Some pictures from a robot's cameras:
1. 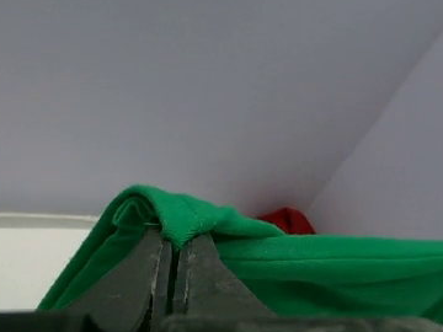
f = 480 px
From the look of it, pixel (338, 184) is 116.7 cm from the camera.
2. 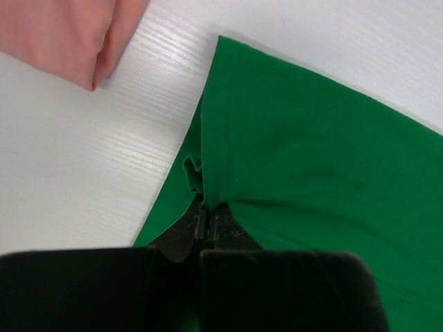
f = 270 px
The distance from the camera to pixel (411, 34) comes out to 16.4 cm.
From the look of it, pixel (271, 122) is 18.2 cm from the camera.
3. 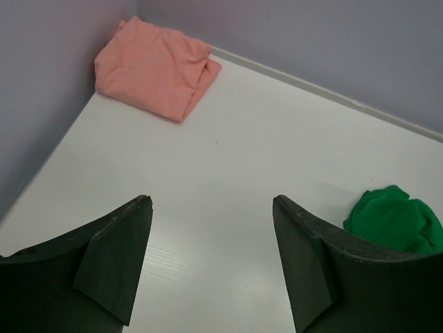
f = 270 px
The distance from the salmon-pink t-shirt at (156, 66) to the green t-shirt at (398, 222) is 55.3 cm.
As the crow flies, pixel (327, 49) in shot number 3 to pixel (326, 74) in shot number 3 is 7.0 cm.
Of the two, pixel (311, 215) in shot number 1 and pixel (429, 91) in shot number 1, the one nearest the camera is pixel (429, 91) in shot number 1.
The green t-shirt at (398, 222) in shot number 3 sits 43.1 cm from the camera.
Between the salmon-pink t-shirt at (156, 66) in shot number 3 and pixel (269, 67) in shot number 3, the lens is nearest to the salmon-pink t-shirt at (156, 66) in shot number 3.
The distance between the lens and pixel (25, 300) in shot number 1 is 73.7 cm.
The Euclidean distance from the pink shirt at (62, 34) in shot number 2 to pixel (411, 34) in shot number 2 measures 20.5 cm.
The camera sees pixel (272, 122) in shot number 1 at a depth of 96.7 cm.
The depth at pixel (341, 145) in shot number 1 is 110.8 cm.
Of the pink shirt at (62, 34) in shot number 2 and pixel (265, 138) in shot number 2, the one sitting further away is pixel (265, 138) in shot number 2.
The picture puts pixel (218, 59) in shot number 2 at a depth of 16.5 cm.
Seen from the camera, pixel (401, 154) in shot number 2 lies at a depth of 20.0 cm.
